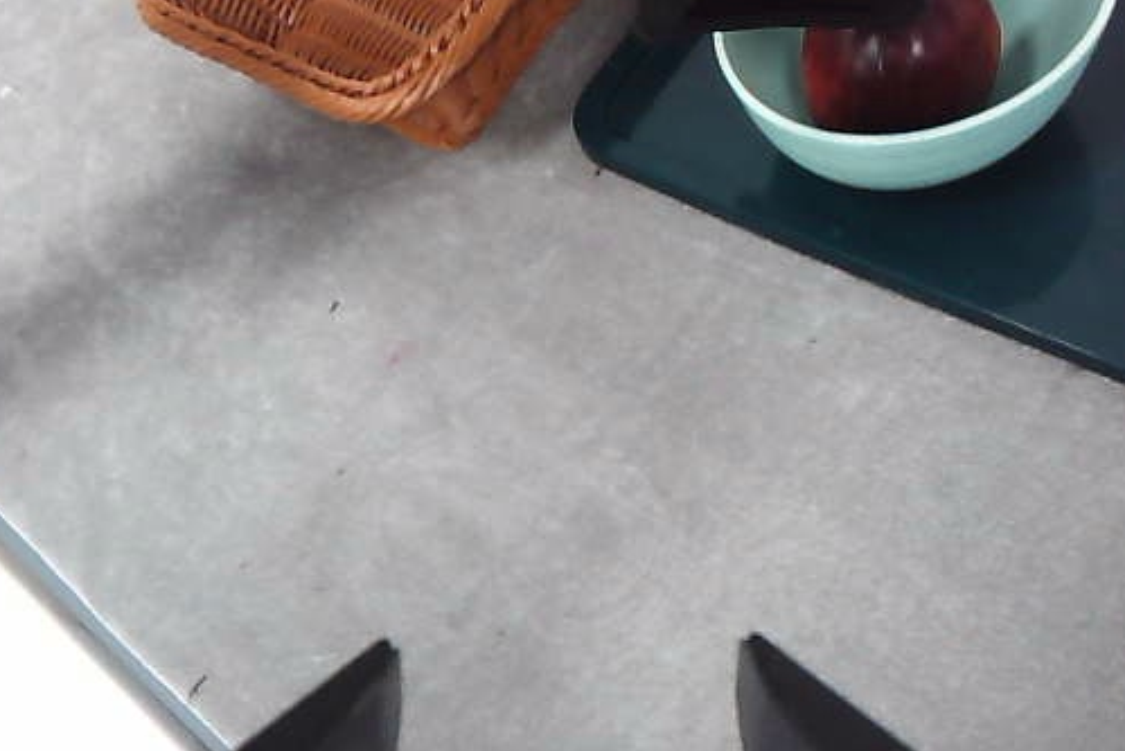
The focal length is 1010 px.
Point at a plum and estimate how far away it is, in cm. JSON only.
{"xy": [907, 55], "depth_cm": 31.0}
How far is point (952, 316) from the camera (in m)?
0.330
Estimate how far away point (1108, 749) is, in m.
0.266
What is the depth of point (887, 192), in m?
0.354
